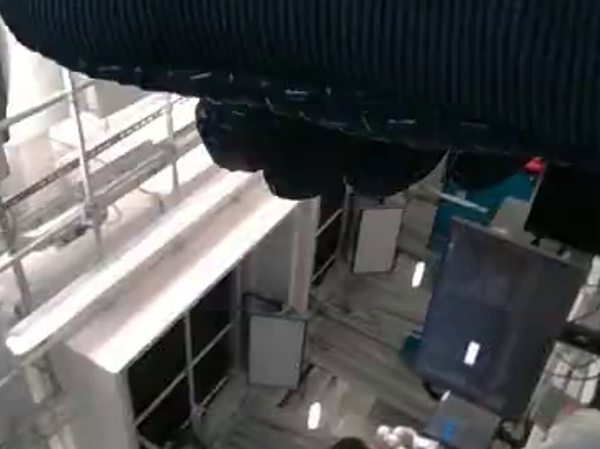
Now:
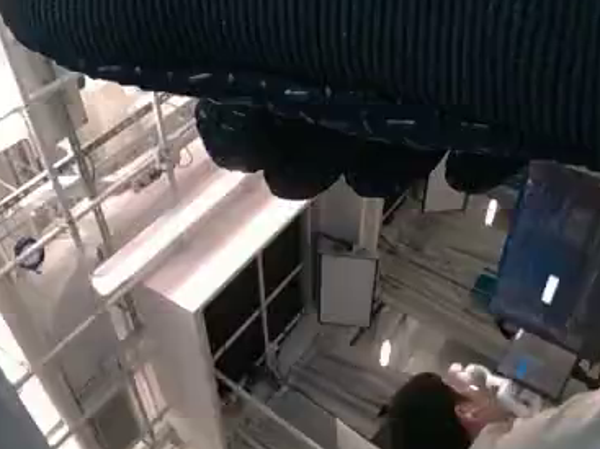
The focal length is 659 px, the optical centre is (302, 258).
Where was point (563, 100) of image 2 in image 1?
on the gripper
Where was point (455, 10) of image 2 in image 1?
on the gripper
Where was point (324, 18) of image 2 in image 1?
on the gripper
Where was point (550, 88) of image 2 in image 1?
on the gripper
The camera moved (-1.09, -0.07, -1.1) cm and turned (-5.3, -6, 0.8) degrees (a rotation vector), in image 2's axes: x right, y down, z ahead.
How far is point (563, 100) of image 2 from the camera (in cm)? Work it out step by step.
Match in image 1: it moves with the camera, so can't triangulate
Estimated depth ≈ 6.2 cm
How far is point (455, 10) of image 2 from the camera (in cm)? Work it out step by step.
Match in image 1: it moves with the camera, so can't triangulate
Estimated depth ≈ 6.2 cm
